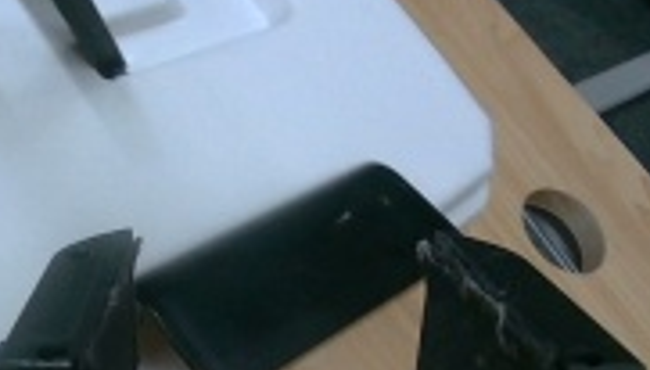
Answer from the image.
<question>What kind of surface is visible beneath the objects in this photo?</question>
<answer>It is a light brown, wood-grained surface.</answer>
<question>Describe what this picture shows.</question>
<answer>A dark gripper's two fingers are on either side of a flat black object with rounded corners, next to a large white plastic-looking object on a wood-grained surface with a round hole.</answer>
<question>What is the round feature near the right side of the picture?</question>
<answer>A round hole in the wood-grained surface</answer>
<question>does the camera sit more than 9 cm from the point at (289, 278)
Yes or no?</question>
<answer>Yes.</answer>
<question>i need the depth for pixel (256, 52)
In cm, please.</question>
<answer>From the viewpoint of this photo, pixel (256, 52) is 19.2 cm away.</answer>
<question>Which of pixel (547, 127) and pixel (249, 156) is at the front, depth-wise?</question>
<answer>Depth-wise, of pixel (547, 127) and pixel (249, 156), the nearer is pixel (249, 156).</answer>
